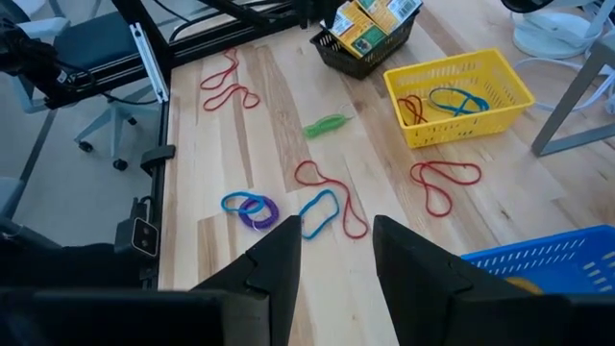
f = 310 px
To centre the small yellow plastic bin located at (477, 72) in the photo, should the small yellow plastic bin located at (477, 72) be slid right or left, as seen from the camera?
=> left
To slide the blue bin located at (564, 260) away from the centre of the photo, which side of it should I push, left or right?
=> left
